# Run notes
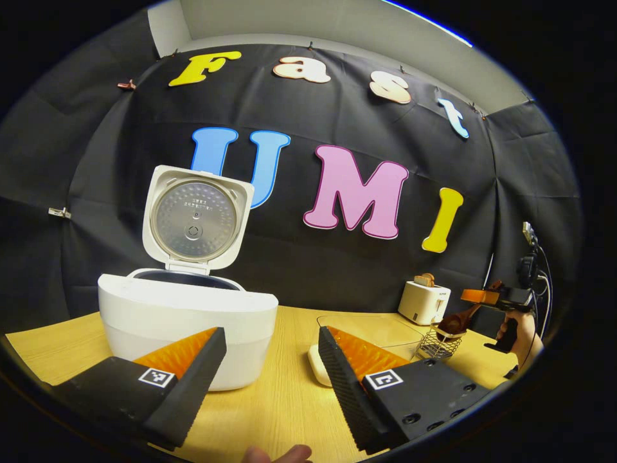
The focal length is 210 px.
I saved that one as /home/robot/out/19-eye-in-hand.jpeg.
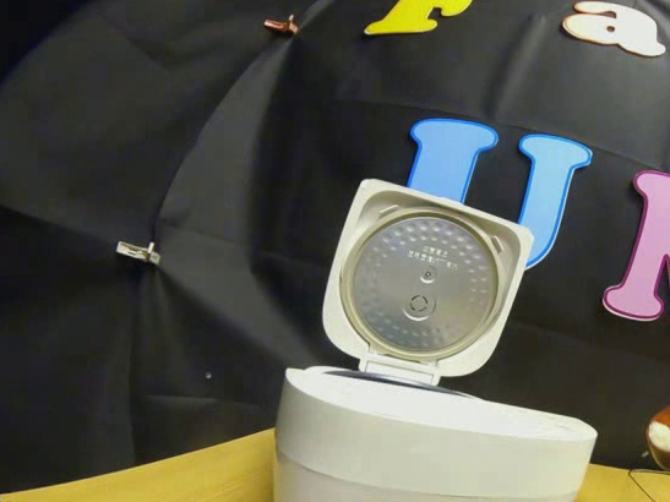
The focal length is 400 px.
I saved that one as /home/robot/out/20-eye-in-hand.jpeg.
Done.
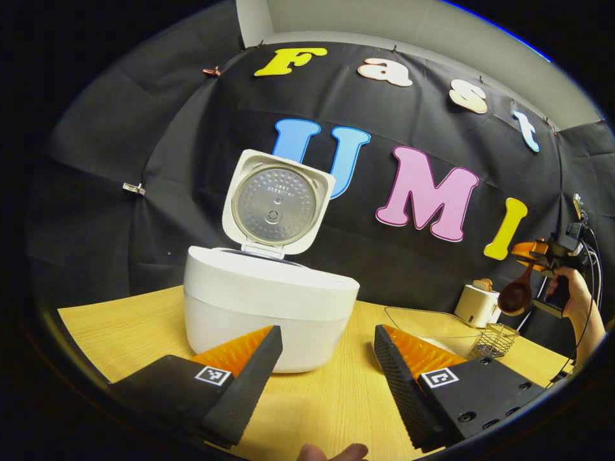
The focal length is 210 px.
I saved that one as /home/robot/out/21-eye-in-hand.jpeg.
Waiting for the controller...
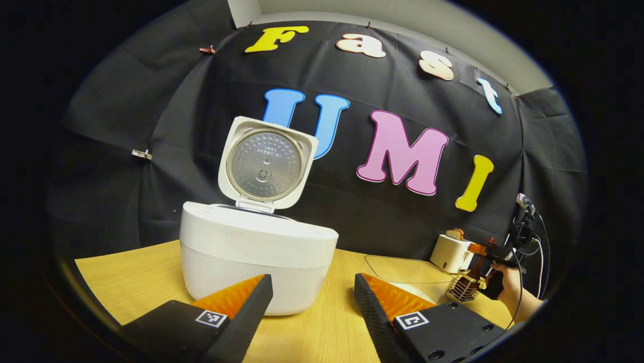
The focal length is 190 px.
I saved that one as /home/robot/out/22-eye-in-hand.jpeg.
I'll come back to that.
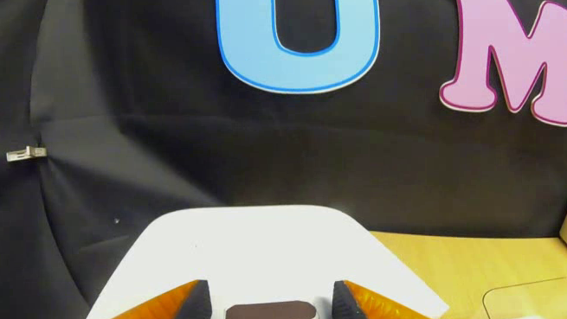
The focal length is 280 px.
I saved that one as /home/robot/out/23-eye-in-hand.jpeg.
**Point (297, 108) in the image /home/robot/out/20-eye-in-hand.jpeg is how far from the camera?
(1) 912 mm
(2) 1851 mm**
1

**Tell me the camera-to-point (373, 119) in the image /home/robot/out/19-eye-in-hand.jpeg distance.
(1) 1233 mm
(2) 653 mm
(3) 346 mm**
2

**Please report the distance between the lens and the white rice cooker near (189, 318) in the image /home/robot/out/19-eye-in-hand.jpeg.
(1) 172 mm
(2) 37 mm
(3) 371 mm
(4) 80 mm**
1

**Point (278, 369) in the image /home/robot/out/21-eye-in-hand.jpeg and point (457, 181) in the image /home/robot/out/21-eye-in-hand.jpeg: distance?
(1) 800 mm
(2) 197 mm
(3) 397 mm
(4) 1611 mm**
1

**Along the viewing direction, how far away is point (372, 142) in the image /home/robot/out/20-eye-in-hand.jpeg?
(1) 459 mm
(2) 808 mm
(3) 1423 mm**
2

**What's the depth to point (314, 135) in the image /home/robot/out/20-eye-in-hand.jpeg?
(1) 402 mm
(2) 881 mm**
2

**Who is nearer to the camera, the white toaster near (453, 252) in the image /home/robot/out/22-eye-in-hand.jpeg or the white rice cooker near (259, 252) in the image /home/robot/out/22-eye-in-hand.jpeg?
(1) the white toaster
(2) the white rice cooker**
2

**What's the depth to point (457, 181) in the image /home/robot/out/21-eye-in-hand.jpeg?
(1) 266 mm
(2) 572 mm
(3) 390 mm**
2

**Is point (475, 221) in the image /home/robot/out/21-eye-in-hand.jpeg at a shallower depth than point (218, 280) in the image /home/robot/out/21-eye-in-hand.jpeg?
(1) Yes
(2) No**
2

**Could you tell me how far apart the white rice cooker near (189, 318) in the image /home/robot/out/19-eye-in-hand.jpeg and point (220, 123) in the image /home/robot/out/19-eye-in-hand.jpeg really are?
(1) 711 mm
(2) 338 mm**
1

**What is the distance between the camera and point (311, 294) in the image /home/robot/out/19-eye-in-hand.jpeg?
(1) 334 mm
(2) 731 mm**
2

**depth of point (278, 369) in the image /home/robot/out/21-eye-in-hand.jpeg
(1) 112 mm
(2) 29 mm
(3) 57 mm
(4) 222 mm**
4

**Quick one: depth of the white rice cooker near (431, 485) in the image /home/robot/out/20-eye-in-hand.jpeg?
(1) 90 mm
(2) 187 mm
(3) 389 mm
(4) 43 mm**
2

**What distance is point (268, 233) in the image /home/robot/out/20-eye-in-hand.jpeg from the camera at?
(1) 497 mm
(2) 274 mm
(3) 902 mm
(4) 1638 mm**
3

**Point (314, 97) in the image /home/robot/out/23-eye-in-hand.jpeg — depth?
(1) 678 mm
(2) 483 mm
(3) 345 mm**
2

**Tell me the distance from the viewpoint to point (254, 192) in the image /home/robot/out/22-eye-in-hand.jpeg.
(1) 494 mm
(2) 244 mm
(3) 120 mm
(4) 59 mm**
1

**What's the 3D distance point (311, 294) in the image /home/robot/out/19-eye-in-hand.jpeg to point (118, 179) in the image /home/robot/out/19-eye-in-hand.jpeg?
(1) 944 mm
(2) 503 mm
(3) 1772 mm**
1

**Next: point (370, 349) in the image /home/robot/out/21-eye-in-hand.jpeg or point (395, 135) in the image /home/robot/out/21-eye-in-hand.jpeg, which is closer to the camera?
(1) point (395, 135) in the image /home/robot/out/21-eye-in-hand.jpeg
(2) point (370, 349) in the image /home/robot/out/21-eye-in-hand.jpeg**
2

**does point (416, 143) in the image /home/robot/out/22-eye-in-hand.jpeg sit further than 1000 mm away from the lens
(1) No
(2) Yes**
1

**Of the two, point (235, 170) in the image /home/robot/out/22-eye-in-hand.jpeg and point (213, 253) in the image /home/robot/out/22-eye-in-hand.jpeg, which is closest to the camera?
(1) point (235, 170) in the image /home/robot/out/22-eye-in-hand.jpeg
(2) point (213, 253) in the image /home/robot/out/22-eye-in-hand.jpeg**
2

